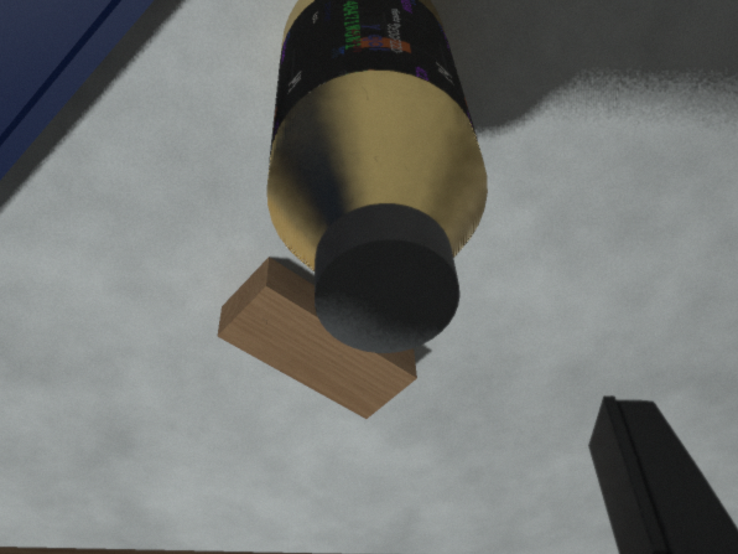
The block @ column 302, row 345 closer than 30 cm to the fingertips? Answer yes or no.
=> Yes.
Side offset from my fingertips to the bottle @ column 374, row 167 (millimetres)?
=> Roughly 14 mm to the right for the bottle @ column 374, row 167.
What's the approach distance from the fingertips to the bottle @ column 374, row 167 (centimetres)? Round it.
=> I'd say 6 cm.
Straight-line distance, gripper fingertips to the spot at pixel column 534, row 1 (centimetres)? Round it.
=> 18 cm, roughly.
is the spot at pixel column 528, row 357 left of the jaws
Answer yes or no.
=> No.
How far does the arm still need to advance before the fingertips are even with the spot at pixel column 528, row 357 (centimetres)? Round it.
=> 17 cm.
